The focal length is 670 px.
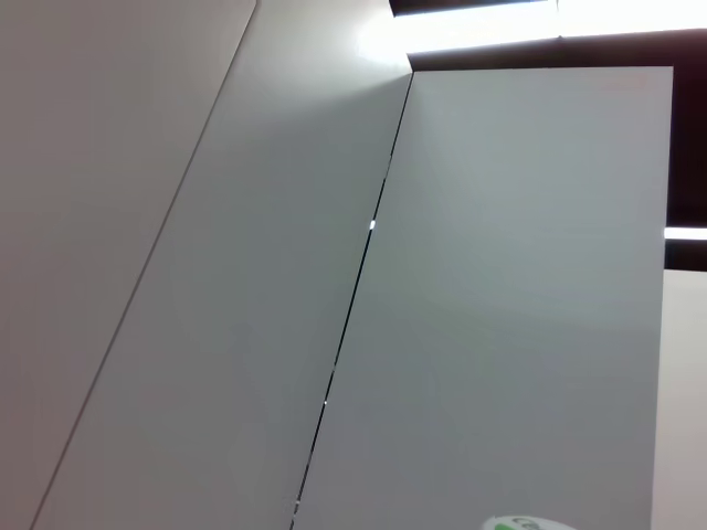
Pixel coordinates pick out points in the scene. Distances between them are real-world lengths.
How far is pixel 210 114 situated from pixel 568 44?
2712 mm

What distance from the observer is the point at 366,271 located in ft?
3.355

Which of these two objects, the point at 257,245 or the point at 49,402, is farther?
the point at 257,245

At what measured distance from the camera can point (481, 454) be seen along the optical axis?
830 millimetres

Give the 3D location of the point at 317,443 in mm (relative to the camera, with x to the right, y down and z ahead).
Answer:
(-37, 233, 891)

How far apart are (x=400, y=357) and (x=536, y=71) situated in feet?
1.823

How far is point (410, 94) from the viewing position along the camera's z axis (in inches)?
46.85

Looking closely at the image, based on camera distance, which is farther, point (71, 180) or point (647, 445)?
point (647, 445)

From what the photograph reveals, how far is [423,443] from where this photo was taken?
85.6cm

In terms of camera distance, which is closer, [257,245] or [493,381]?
[257,245]

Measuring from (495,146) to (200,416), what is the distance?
0.666 meters

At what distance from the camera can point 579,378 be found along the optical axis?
2.782ft

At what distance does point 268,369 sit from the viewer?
76.5cm

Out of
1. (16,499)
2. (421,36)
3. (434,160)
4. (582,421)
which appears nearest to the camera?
(16,499)

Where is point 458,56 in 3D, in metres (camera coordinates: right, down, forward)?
(0.538, -1.005, 3.225)

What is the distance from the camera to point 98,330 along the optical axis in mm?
515

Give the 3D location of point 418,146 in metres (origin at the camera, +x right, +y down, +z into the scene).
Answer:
(0.120, -0.203, 1.124)

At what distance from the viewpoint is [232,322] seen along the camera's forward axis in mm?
688

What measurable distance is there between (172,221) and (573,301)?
55.9 cm

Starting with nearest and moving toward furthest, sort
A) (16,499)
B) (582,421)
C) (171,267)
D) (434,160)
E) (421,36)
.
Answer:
1. (16,499)
2. (171,267)
3. (582,421)
4. (434,160)
5. (421,36)

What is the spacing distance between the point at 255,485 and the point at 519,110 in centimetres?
71.9

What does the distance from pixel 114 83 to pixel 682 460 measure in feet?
6.183

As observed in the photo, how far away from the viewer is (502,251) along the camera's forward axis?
3.192 feet
